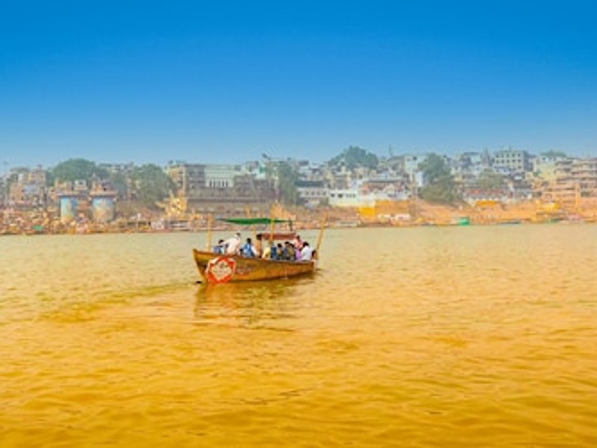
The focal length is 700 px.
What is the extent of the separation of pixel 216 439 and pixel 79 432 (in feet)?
4.06

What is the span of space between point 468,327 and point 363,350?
8.67 feet

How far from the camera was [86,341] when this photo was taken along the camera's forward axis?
11174 mm

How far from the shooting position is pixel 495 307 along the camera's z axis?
14104mm

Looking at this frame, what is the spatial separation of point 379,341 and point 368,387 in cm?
298

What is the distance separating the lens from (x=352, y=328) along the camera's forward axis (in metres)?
11.8

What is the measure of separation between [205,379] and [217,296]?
9.45m

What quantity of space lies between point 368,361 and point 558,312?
5.66 m

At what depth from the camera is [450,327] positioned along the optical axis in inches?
458

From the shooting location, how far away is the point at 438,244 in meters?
52.4

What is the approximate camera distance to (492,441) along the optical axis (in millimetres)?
5592

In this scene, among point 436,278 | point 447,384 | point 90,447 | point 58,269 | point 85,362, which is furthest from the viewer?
point 58,269

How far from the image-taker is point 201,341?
10936 mm

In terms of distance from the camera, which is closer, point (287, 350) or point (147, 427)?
point (147, 427)

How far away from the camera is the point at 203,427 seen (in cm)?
616

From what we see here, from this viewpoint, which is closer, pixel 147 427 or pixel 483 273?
pixel 147 427

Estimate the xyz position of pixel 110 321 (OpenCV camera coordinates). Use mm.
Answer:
(-3650, 1897, 13594)

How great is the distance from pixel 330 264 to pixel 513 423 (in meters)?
25.0

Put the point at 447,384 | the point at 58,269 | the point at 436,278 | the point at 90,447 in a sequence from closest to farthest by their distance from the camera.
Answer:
the point at 90,447
the point at 447,384
the point at 436,278
the point at 58,269

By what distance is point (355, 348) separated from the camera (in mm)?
9919

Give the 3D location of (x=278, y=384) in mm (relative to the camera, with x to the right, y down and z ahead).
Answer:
(-219, 1782, 7791)

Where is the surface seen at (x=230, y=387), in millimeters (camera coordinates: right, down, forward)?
(-742, 1788, 7644)

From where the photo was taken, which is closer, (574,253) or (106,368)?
(106,368)
